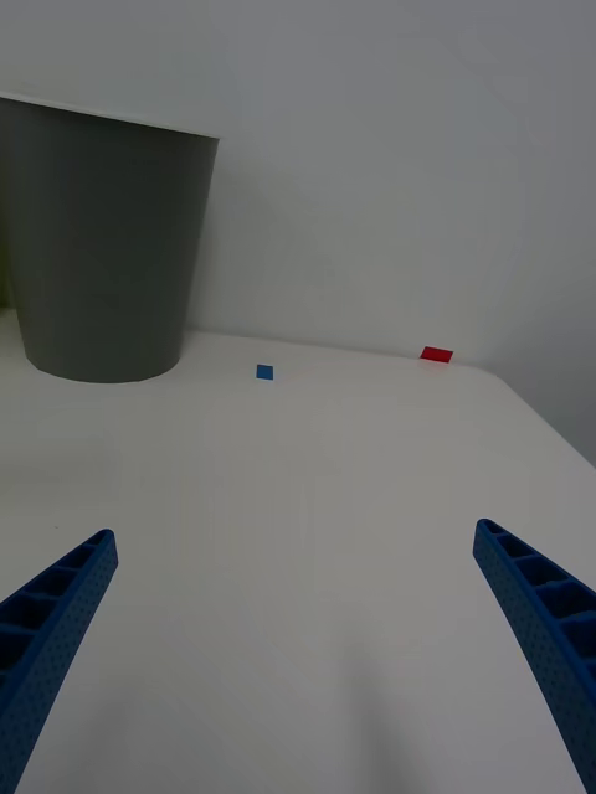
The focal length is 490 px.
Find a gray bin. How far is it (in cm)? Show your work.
Position in the image: (106, 247)
Endpoints: (63, 377), (109, 118)
Span in the image = √((109 - 63)² + (377 - 118)²) = 263 px
Actual span ≈ 22.9 cm
Depth = focal length × actual span / span in the image = 490 × 22.9 / 263 = 42.7 cm
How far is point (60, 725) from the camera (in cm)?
19.9
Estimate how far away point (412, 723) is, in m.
0.225
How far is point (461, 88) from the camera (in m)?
0.525
